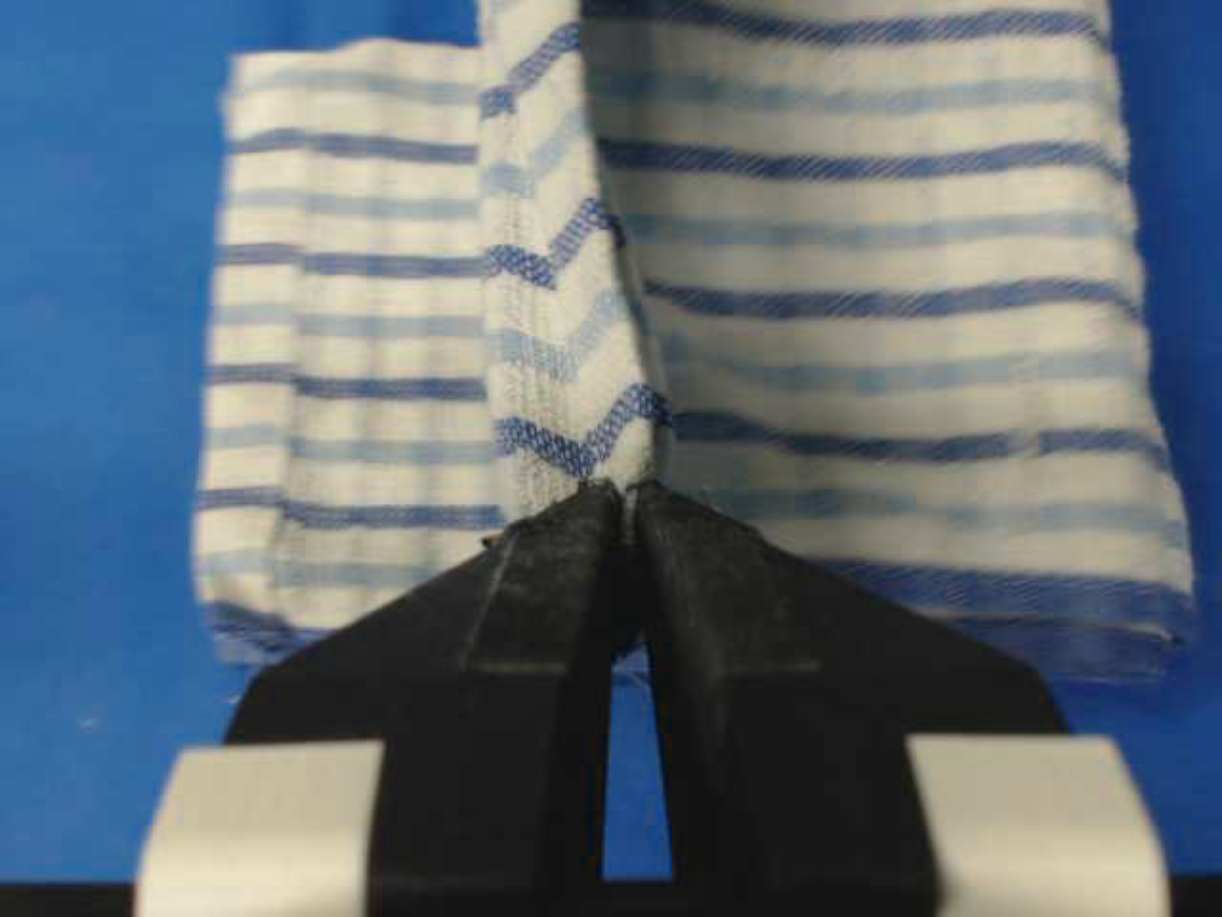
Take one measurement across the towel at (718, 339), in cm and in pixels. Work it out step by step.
Physical span ≈ 18.0 cm
Endpoints: (212, 339), (1146, 339)
Apparent span = 1146 - 212 = 934 px
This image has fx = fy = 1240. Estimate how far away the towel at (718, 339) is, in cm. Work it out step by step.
Depth = focal length × physical span / apparent span = 1240 × 18.0 / 934 = 23.9 cm
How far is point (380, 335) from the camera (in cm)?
24.3
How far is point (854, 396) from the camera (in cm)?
23.3
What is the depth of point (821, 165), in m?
0.248
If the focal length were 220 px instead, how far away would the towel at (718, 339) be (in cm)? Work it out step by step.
Depth = focal length × physical span / apparent span = 220 × 18.0 / 934 = 4.2 cm
